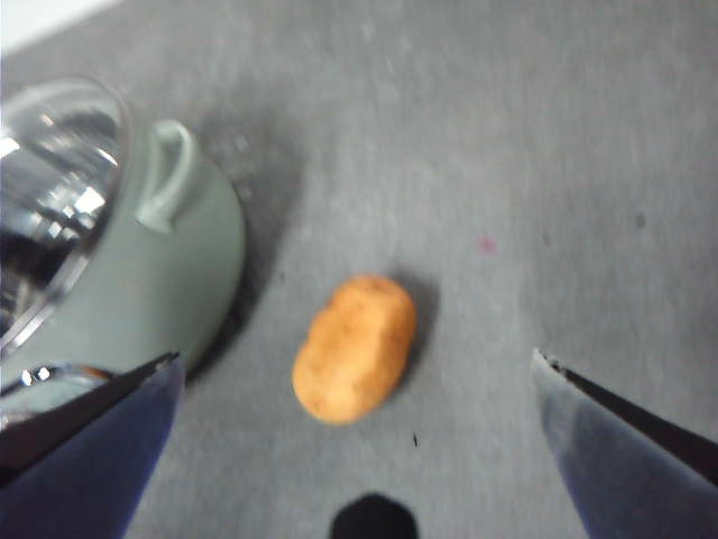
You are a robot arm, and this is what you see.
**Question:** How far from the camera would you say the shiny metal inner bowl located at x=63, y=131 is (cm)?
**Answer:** 40.0 cm

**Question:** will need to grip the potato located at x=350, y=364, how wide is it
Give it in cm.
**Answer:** 6.1 cm

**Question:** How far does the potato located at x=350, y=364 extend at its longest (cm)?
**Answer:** 9.2 cm

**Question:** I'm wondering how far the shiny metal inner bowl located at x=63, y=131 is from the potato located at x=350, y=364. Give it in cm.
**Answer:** 30.5 cm

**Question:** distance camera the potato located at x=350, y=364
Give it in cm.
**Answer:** 28.2 cm

